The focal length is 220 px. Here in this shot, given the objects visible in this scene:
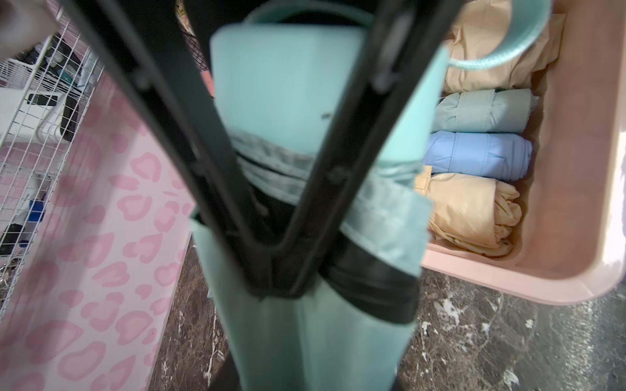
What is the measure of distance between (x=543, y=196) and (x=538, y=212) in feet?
0.047

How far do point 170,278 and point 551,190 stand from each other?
0.702m

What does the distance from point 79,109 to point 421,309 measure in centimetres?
51.4

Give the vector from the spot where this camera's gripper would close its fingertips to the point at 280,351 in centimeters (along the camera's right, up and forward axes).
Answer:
(-0.7, 1.1, -3.7)

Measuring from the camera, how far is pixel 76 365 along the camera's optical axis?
1.425ft

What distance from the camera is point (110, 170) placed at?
17.28 inches

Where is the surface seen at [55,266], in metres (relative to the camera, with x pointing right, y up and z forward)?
(-0.452, -0.121, 0.395)

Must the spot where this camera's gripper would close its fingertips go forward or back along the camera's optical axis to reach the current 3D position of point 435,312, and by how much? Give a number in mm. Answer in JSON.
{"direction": "forward", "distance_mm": 175}

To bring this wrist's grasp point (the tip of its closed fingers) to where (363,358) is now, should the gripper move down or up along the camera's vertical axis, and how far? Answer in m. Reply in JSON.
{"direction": "up", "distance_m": 0.016}

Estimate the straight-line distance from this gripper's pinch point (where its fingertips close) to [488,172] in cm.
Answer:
23.7

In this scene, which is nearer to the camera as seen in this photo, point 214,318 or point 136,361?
point 214,318

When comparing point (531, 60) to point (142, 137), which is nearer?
point (531, 60)

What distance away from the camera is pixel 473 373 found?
0.791 feet

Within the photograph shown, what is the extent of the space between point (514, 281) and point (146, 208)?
1.998ft

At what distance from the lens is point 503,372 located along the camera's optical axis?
0.230 meters

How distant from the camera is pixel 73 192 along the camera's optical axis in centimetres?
40.1

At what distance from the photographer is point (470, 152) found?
0.751ft

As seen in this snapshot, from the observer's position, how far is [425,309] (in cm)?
27.5

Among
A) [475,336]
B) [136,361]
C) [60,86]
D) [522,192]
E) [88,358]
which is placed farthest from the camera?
[136,361]

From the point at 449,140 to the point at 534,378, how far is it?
0.240 meters

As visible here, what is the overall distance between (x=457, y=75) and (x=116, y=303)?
724 millimetres

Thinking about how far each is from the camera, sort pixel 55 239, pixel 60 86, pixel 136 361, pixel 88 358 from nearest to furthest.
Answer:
pixel 60 86 → pixel 55 239 → pixel 88 358 → pixel 136 361

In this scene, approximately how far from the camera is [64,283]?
407 mm

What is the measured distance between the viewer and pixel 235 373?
0.061 metres

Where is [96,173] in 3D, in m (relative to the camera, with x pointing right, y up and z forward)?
(-0.405, 0.040, 0.422)

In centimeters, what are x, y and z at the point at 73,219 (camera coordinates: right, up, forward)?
(-43.1, -4.3, 40.5)

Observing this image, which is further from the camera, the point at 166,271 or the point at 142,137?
the point at 166,271
